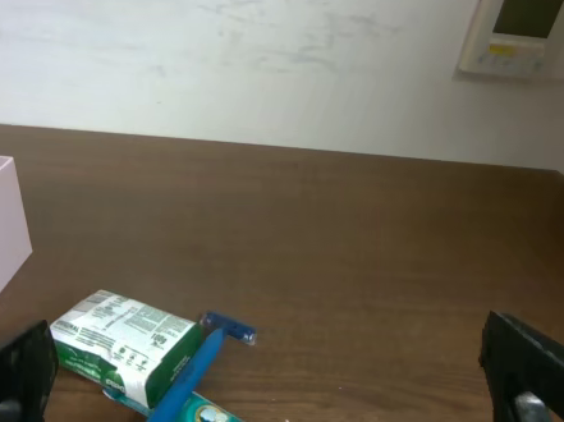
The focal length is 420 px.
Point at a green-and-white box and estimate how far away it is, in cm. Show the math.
Pixel: (127, 344)
Edge pixels: (101, 384), (141, 303)
Span in the image = √((141 − 101)² + (384 − 303)²) = 90 px
Physical span ≈ 5.3 cm
Depth = focal length × physical span ÷ span in the image = 420 × 5.3 ÷ 90 = 24.7 cm
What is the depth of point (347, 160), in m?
0.62
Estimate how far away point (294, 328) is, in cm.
32.2
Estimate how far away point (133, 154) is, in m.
0.56
